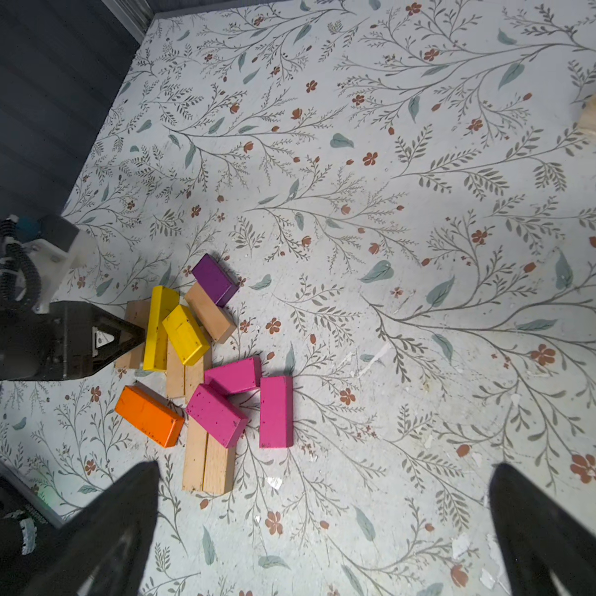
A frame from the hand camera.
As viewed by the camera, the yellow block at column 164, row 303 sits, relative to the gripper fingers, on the left.
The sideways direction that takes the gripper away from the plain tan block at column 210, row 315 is right.
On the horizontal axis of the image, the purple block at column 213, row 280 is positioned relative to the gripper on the left.
